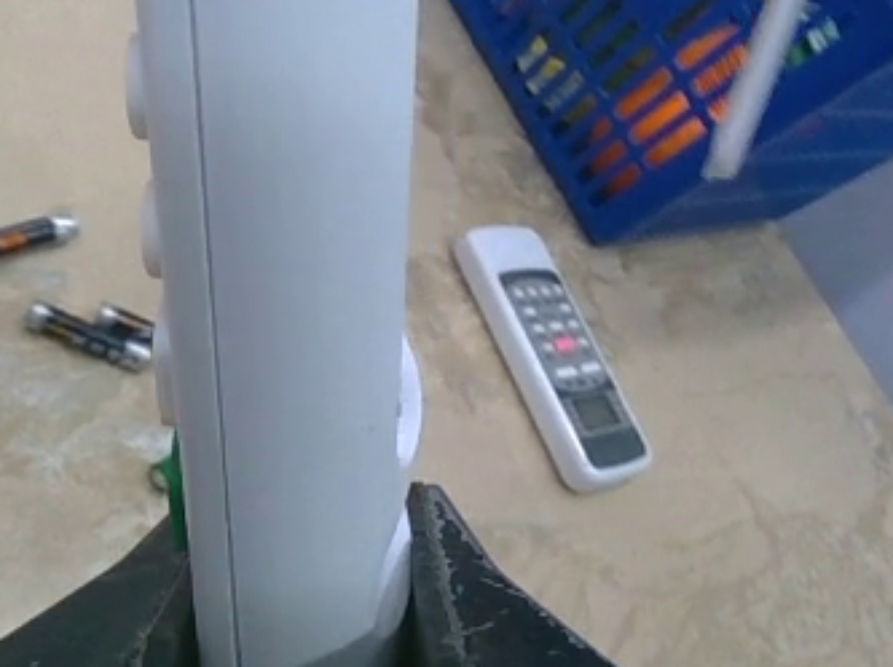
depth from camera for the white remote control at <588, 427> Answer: 46.6 centimeters.
